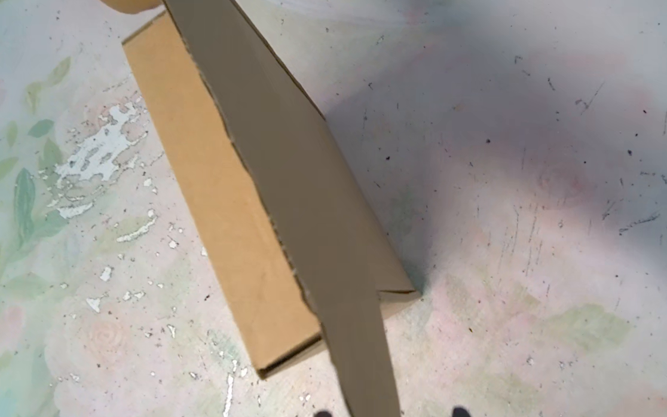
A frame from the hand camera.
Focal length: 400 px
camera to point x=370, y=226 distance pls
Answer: Roughly 0.289 m from the viewpoint.
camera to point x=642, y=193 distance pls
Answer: Roughly 0.250 m from the viewpoint.
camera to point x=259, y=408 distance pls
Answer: Roughly 0.307 m from the viewpoint.
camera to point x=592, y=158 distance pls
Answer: Roughly 0.263 m from the viewpoint.
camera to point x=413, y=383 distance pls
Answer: Roughly 0.276 m from the viewpoint.
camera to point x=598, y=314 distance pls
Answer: Roughly 0.248 m from the viewpoint.
